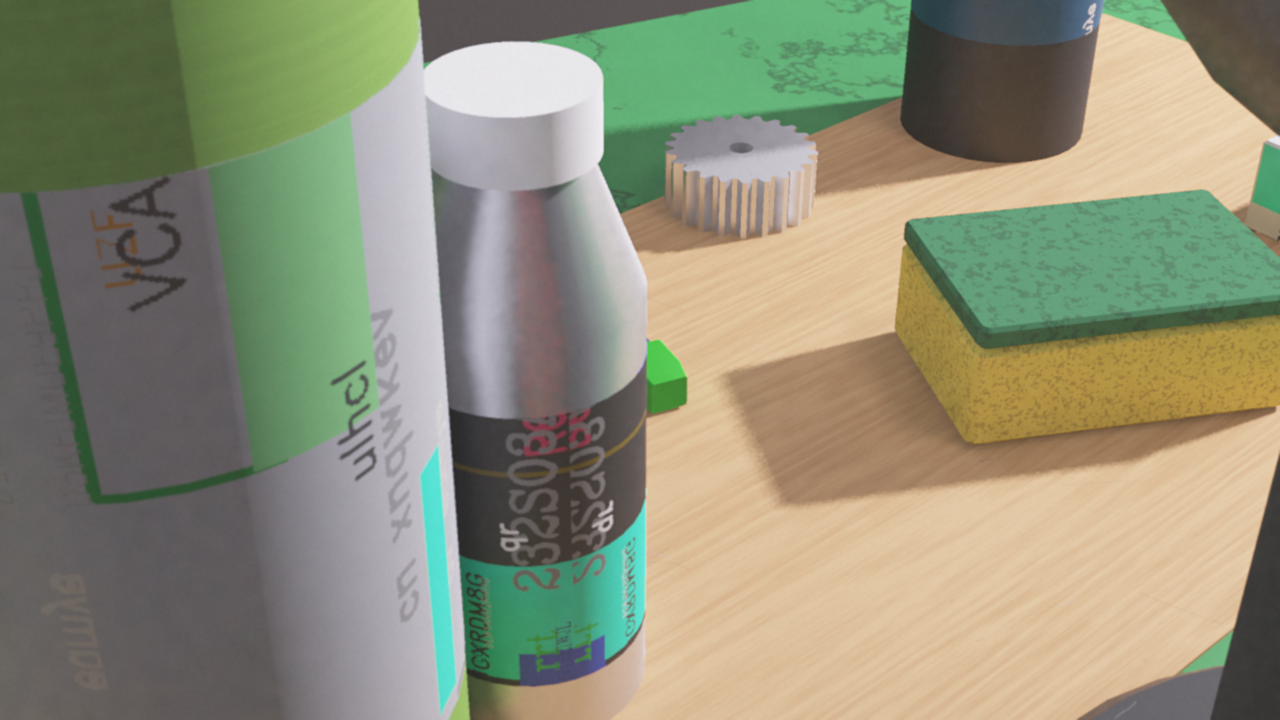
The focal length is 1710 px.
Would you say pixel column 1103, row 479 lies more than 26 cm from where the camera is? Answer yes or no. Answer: Yes.
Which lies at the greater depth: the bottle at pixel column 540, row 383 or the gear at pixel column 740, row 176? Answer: I'd go with the gear.
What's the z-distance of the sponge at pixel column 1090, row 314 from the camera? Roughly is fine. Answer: The camera is 40 cm from the sponge at pixel column 1090, row 314.
